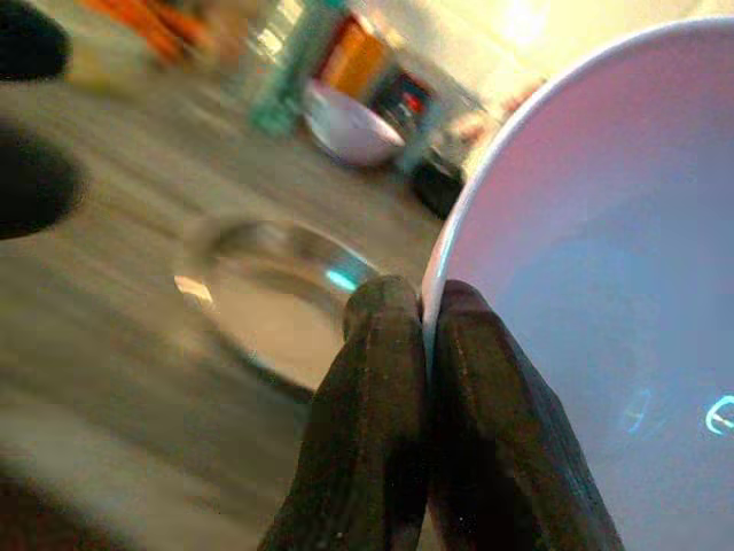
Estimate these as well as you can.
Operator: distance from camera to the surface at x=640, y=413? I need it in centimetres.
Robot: 13.2
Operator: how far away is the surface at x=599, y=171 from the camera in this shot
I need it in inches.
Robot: 4.4
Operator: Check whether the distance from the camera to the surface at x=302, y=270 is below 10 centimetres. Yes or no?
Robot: No.
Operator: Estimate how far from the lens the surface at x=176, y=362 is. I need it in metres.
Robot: 0.223
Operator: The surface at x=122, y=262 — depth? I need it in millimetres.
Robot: 253
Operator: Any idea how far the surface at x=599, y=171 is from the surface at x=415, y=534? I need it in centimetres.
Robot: 9.2
